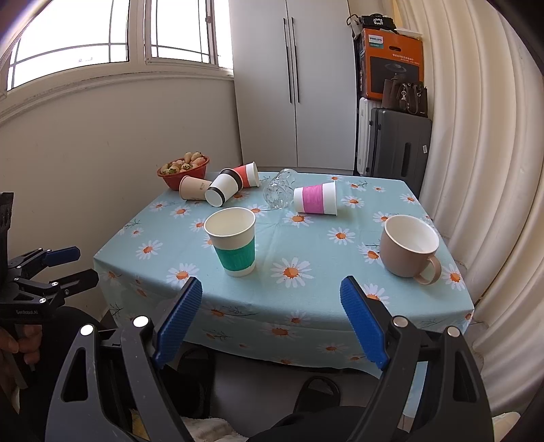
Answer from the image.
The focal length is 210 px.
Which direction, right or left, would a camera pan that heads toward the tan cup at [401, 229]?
right
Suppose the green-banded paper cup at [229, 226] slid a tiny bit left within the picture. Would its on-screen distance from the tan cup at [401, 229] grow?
yes
